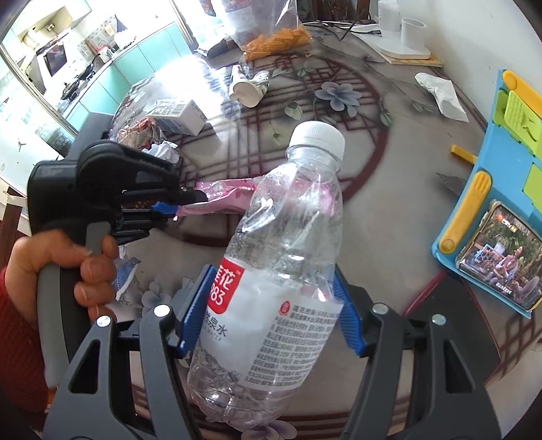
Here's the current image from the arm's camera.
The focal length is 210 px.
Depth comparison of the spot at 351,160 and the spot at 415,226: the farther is the spot at 351,160.
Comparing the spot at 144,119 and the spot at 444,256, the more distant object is the spot at 144,119.
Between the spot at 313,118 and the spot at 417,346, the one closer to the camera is the spot at 417,346.
